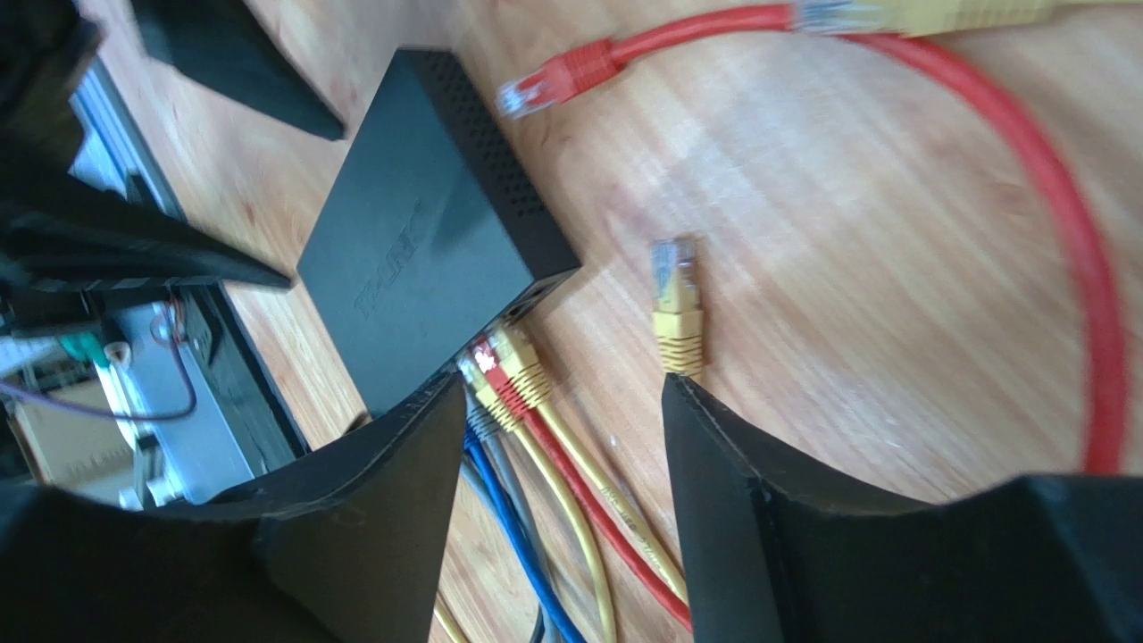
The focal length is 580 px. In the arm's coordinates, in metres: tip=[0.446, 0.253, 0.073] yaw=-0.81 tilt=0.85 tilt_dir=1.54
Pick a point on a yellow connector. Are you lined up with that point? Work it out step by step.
Yellow connector: pixel (676, 318)
Spot straight below the gripper: (653, 338)
Error right in the image ≈ 0.009 m
Error up in the image ≈ 0.009 m
Image right, in the arm's axes = (cos(yaw), sin(yaw)) = (cos(-0.81), sin(-0.81)) = (0.689, -0.724)
Image up, in the arm's axes = (-sin(yaw), cos(yaw)) = (0.724, 0.689)
Move = error right × image right + error up × image up = 0.009 × (0.689, -0.724) + 0.009 × (0.724, 0.689) = (0.013, 0.000) m
Target = tip + move = (0.446, 0.253) + (0.013, 0.000) = (0.459, 0.253) m
Distance to move = √(0.013² + 0.000²) = 0.013 m
Lined up (within 0.02 m)? 0.013 < 0.02, so yes
